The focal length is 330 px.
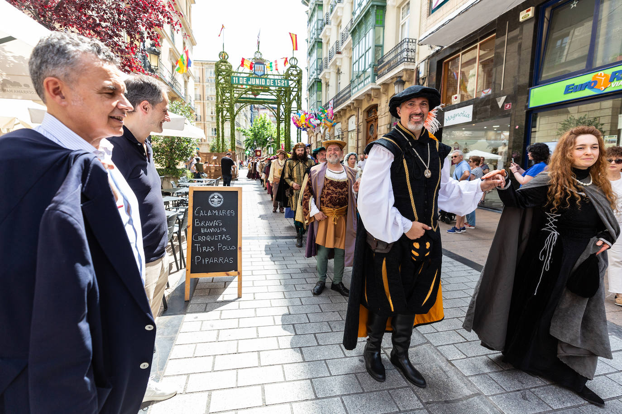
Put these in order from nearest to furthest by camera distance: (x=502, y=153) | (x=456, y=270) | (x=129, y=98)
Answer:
(x=129, y=98) → (x=456, y=270) → (x=502, y=153)

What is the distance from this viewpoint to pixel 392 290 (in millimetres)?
2432

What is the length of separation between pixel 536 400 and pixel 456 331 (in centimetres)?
95

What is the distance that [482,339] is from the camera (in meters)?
2.74

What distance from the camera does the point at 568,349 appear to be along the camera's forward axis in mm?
2391

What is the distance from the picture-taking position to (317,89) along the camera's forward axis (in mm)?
32094

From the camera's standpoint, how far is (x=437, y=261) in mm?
2523

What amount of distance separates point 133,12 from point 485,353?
662cm

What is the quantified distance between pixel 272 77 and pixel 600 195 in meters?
16.5

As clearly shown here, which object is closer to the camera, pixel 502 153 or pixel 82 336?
pixel 82 336

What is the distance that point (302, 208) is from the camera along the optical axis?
448 centimetres

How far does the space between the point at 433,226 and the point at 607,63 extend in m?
8.33

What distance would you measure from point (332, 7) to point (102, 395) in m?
31.0

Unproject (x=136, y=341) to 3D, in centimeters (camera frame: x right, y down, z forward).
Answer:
(-60, 46, 115)

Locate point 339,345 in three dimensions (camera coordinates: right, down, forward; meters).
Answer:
(0.25, 1.25, 3.00)

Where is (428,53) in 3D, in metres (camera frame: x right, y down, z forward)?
(4.80, -6.31, 13.73)

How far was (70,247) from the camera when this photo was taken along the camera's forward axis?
3.01 ft

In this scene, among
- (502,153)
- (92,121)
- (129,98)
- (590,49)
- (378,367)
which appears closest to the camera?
(92,121)

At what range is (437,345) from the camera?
9.93 feet

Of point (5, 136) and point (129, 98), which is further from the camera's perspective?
point (129, 98)

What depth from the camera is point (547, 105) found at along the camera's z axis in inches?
341

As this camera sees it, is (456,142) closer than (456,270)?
No

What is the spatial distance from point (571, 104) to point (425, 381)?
878 cm
